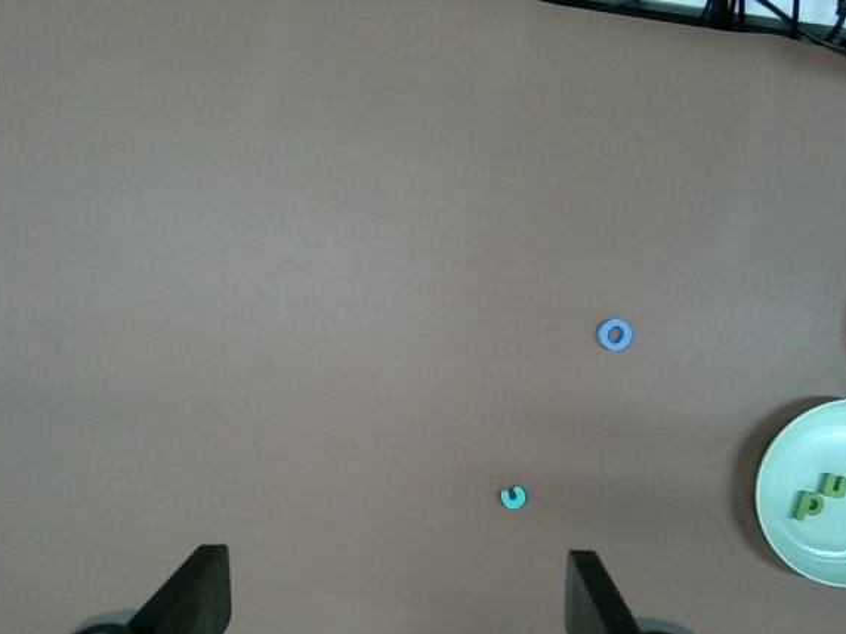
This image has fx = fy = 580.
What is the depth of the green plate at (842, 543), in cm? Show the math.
True size ≈ 19.1 cm
Edge pixels: (829, 404), (829, 584)
Size in the image = 584 - 404 = 180 px
Distance = focal length · true size / size in the image = 580 · 19.1 / 180 = 61.5 cm
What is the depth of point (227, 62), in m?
0.606
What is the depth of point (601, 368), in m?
0.615
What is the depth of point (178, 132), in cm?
61.1
